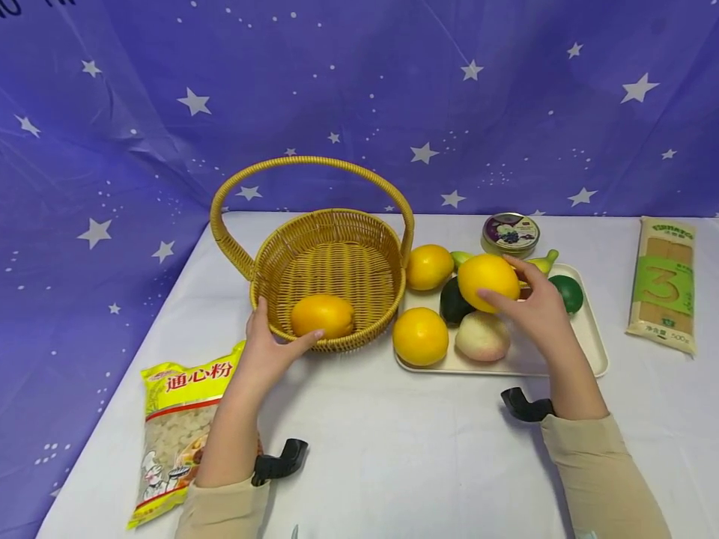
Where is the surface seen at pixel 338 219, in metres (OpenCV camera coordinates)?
(-0.036, -0.097, 0.620)

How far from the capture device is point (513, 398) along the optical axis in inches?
15.84

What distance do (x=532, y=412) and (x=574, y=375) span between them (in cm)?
7.3

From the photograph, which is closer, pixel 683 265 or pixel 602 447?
pixel 602 447

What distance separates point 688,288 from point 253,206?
796 mm

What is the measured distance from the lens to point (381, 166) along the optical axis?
0.61m

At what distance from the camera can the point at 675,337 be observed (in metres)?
0.46

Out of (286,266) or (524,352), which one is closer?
(524,352)

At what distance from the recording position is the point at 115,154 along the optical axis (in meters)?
0.54

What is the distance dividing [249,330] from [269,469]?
0.18 meters

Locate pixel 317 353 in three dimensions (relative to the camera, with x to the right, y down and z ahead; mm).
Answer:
(-61, 137, 527)

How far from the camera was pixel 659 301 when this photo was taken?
491mm

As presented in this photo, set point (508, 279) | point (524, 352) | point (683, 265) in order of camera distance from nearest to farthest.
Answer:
point (508, 279) < point (524, 352) < point (683, 265)

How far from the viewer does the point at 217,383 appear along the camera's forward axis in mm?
470

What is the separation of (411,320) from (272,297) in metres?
0.24

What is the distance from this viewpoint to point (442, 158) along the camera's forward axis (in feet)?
1.90

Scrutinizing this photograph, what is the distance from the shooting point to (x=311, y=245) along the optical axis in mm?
654

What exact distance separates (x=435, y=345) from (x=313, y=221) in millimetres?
318

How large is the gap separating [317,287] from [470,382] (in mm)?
292

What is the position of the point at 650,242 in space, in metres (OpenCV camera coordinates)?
(0.516, -0.053, 0.569)

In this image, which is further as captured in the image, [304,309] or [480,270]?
[304,309]

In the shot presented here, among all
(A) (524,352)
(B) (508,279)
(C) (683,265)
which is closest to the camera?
(B) (508,279)

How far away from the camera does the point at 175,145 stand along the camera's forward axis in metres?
0.59
